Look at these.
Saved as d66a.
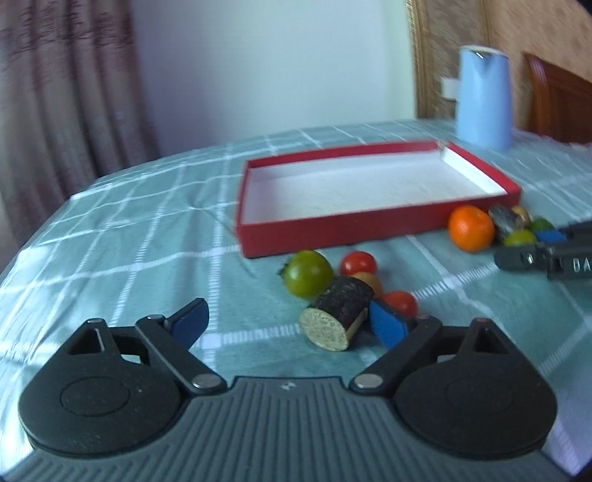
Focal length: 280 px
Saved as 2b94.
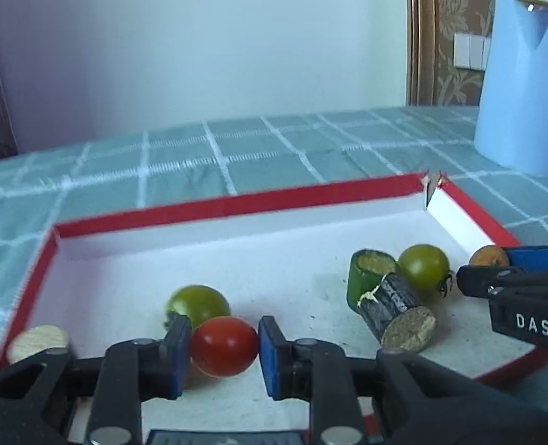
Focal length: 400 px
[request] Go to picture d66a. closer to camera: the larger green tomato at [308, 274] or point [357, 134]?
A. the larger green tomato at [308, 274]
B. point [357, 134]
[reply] A
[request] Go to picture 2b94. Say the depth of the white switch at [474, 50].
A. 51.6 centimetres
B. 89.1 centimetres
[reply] B
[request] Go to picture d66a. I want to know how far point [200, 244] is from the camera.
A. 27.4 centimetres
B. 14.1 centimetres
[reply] A
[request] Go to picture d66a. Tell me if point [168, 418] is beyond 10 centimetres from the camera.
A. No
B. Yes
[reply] A
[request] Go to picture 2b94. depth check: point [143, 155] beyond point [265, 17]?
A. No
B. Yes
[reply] A
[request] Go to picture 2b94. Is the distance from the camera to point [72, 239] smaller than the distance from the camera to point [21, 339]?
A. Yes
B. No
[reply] B
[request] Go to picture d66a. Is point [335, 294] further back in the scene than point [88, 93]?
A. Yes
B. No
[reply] B
